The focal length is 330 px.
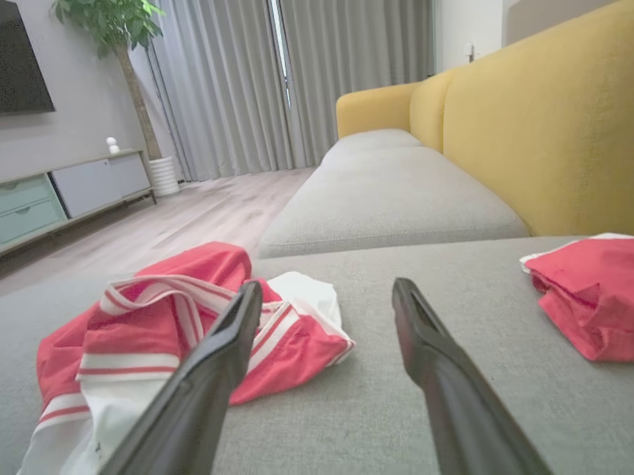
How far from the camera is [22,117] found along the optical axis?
229.0 centimetres

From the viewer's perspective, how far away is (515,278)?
0.333m

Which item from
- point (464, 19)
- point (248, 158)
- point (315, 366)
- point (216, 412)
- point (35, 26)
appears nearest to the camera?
point (216, 412)

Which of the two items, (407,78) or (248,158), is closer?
(407,78)

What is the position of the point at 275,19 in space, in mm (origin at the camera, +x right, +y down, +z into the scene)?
(-419, -2182, 3403)

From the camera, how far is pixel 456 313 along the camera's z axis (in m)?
0.290

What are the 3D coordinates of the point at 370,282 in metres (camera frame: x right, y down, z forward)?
(0.061, 0.051, 0.364)

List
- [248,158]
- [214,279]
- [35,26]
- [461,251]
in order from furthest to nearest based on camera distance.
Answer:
1. [248,158]
2. [35,26]
3. [461,251]
4. [214,279]

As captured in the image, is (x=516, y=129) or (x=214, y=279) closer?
(x=214, y=279)

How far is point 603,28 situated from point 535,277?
1.468 ft

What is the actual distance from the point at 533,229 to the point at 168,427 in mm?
736

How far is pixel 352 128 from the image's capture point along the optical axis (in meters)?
2.824

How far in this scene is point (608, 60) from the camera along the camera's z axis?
465 mm

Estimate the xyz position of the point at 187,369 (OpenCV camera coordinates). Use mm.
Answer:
(-30, 30, 72)

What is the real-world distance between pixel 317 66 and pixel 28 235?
291.5 centimetres

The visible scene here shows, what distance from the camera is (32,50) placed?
2.319 meters

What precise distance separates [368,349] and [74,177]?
2.650 m

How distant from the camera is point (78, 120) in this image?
108.14 inches

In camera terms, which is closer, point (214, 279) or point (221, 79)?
point (214, 279)

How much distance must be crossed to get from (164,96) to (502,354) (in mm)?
4366

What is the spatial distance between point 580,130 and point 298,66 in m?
3.469

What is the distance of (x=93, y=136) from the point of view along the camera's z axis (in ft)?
9.434

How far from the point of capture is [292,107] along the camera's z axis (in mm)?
3666
